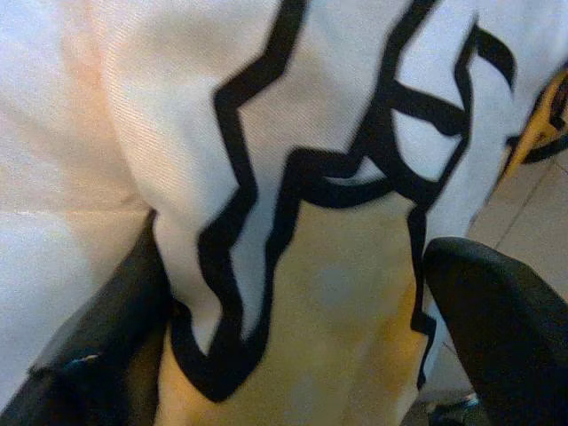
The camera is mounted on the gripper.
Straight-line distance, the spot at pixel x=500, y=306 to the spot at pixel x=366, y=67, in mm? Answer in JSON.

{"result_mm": 54}

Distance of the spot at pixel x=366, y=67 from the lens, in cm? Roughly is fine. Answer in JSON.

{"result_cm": 7}

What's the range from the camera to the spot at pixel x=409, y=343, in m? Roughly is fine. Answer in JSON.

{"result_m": 0.10}

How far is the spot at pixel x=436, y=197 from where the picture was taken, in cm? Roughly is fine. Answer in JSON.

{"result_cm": 9}

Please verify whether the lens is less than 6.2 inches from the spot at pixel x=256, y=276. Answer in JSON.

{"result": true}

